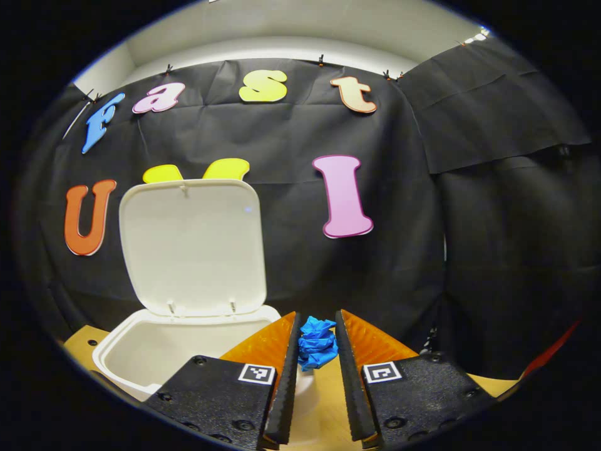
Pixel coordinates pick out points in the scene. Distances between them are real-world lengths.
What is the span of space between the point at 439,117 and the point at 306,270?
0.991 metres

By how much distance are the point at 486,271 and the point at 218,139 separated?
112.9cm

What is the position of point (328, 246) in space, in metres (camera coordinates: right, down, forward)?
(0.085, 0.073, 0.607)

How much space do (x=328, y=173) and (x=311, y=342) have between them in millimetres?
558

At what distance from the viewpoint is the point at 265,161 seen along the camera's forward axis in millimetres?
577

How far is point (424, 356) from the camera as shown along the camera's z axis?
5.9 centimetres

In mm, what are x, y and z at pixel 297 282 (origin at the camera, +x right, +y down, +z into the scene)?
(-14, 212, 631)

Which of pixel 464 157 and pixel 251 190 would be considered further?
pixel 464 157

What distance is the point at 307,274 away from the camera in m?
0.618

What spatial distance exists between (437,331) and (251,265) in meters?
0.852

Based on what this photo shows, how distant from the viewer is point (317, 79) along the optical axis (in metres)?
0.663

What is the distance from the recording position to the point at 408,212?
0.667 metres

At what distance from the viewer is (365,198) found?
2.050 feet

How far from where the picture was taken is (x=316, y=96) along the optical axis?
2.119 feet

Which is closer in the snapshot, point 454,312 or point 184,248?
point 184,248

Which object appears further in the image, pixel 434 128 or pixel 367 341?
pixel 434 128

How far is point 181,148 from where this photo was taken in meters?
0.512
